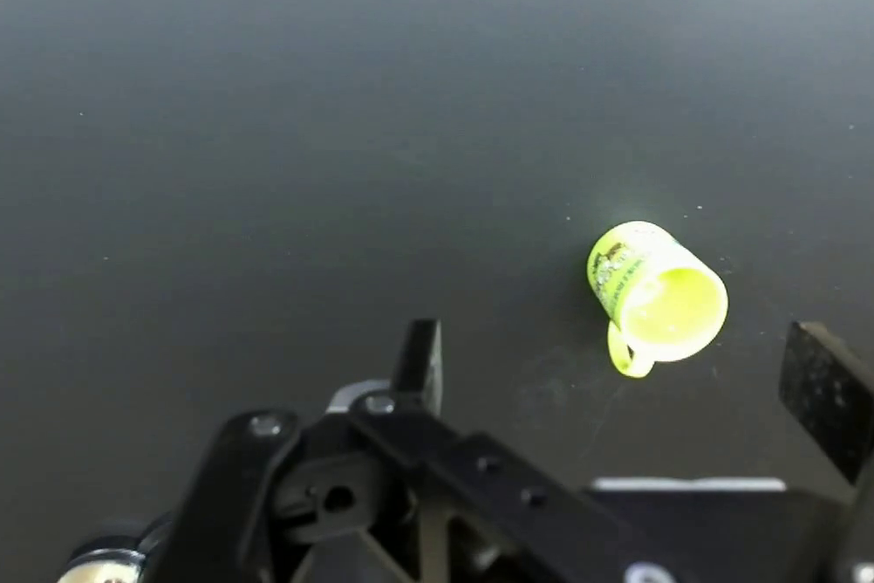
[INFO] the mug at (672, 291) maximum length: 0.127 meters
[INFO] the handle at (634, 363) camera distance: 0.544 meters
[INFO] the mug at (672, 291) width, estimated: 0.086 meters
[INFO] point-to-point distance the handle at (634, 363)–the mug at (672, 291): 0.069 meters
[INFO] the mug at (672, 291) camera range: 0.530 meters
